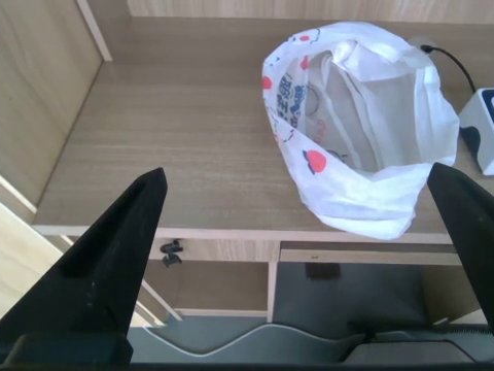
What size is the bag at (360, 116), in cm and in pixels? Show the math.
Real span ≈ 29.2 cm
Opposite edges: (321, 27), (409, 225)
Apparent span = sqrt((409 - 321)^2 + (225 - 27)^2) = 217 px
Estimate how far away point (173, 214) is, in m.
0.429
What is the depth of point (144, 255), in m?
0.109
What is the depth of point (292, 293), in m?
1.078
